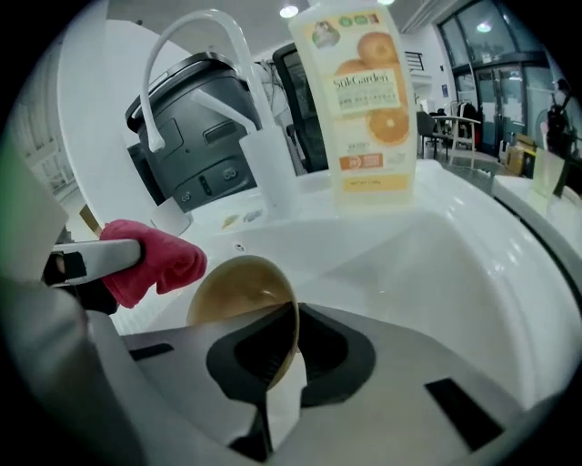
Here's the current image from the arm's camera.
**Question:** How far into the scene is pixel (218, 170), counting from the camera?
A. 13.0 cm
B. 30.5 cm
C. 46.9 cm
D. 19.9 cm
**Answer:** C

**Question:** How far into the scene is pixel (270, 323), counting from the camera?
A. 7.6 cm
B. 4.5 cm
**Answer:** A

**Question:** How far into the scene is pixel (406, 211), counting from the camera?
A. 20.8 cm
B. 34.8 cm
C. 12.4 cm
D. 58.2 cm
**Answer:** C

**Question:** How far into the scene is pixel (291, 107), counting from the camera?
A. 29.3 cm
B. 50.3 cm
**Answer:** B

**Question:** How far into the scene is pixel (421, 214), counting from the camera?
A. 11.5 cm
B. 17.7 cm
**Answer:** A

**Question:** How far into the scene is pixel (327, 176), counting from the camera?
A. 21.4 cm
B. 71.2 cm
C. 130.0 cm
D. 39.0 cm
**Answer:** A

